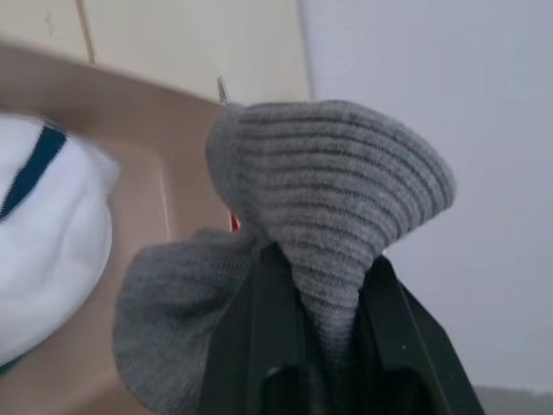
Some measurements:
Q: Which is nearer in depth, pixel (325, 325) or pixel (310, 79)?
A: Pixel (325, 325).
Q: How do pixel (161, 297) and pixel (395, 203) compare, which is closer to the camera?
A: Pixel (395, 203).
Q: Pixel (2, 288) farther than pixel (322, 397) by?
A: Approximately 7.2 cm.
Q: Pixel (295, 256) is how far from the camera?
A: Approximately 7.0 cm.
